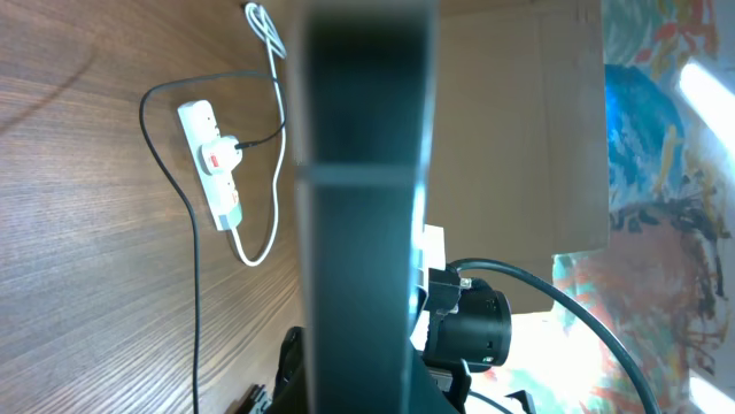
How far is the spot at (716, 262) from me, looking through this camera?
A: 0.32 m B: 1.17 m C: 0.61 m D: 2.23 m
D

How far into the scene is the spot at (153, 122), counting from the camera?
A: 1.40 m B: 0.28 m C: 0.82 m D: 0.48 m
D

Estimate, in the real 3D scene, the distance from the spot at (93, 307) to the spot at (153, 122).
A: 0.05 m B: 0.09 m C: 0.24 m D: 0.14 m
C

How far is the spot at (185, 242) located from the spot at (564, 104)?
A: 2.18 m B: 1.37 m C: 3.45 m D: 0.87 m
D

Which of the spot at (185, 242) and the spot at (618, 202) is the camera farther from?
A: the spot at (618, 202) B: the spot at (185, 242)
A

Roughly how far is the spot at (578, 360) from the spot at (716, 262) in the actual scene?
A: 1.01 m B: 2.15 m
A

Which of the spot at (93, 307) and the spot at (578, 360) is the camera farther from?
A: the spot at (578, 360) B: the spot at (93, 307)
A

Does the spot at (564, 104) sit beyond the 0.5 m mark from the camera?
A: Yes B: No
A

